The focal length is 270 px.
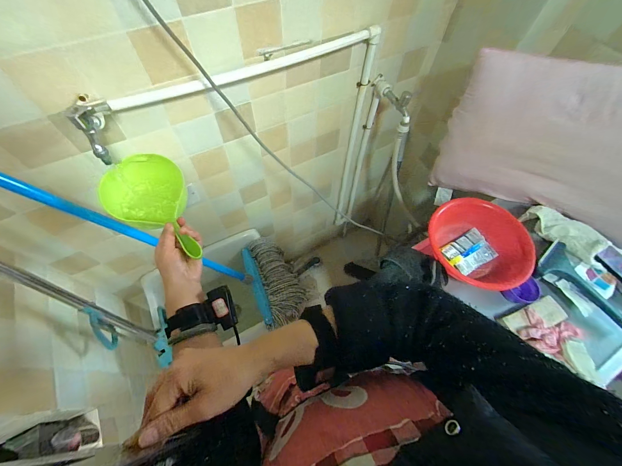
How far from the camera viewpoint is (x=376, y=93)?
89.0 centimetres

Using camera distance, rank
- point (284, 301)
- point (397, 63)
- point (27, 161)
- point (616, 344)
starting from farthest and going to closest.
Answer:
point (284, 301) → point (397, 63) → point (616, 344) → point (27, 161)

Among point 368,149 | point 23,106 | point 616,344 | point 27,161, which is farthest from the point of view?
point 368,149

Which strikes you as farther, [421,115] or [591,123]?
[421,115]

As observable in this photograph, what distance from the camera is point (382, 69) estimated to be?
87.3 centimetres

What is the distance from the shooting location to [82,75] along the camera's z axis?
0.501 m

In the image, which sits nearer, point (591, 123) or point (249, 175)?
point (591, 123)

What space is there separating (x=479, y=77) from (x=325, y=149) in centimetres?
51.2

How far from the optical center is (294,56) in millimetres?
672

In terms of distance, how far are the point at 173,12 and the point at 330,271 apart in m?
1.469

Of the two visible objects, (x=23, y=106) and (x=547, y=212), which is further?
(x=547, y=212)

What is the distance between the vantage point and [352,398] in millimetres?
301

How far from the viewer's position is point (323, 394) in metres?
0.333

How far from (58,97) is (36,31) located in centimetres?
11.2

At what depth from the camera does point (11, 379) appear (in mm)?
566

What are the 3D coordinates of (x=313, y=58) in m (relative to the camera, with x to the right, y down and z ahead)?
(0.006, -0.448, 0.704)

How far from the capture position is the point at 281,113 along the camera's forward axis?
79.7 cm

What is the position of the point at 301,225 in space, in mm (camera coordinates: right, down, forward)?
(-53, -43, 1474)

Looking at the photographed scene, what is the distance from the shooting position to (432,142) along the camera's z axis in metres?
1.071

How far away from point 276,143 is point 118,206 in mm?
481

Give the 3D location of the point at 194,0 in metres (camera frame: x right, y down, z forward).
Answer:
(-0.210, -0.418, 0.492)

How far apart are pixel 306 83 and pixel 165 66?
35.5 cm

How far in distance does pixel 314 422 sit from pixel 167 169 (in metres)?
0.585
